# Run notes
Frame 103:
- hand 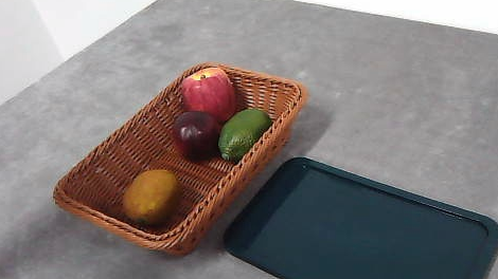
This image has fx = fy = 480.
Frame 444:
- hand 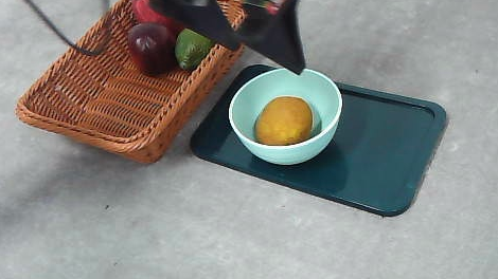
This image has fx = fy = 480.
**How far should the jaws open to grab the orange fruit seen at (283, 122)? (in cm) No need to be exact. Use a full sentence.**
The real width of the orange fruit seen at (283, 122) is roughly 6 cm.

